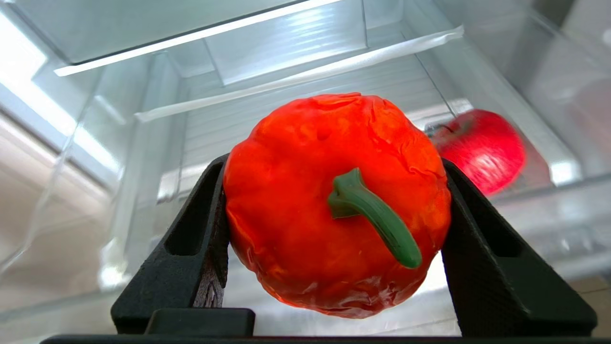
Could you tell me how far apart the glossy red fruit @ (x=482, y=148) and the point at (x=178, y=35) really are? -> About 13.1 inches.
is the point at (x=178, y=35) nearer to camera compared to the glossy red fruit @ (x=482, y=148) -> no
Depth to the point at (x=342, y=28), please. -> Roughly 19.9 inches from the viewpoint.
